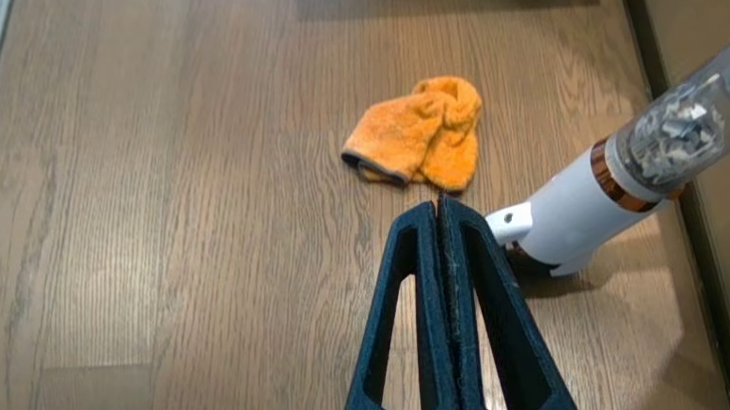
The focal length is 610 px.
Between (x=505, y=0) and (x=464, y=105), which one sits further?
(x=505, y=0)

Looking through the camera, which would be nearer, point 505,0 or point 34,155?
point 34,155

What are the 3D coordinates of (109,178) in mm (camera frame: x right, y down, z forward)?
(-333, -35, 789)

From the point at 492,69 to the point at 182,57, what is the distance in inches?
17.17

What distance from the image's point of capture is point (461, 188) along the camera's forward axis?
29.04 inches

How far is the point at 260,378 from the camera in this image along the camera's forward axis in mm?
661

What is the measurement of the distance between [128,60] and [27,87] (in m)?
0.142

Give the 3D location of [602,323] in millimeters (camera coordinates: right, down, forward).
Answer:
(269, 134, 673)

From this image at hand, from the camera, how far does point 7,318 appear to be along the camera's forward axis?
711 millimetres

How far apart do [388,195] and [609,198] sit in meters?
0.306

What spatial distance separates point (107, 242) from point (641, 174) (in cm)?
60.7

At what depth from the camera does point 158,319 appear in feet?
2.296

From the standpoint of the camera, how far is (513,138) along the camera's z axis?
78.9 centimetres

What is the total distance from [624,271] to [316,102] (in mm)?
450

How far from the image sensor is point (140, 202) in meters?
0.769

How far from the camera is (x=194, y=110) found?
829 mm

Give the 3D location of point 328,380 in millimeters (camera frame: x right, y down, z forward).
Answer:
(-43, 193, 657)

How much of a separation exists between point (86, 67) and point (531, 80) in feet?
2.044

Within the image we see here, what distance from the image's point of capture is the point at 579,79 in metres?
0.831

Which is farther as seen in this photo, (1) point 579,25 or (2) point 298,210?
(1) point 579,25

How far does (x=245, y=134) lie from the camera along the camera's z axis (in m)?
0.807

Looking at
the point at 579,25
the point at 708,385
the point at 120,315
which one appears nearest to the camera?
the point at 708,385

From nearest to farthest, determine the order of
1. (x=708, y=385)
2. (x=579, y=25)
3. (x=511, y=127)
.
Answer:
(x=708, y=385) → (x=511, y=127) → (x=579, y=25)
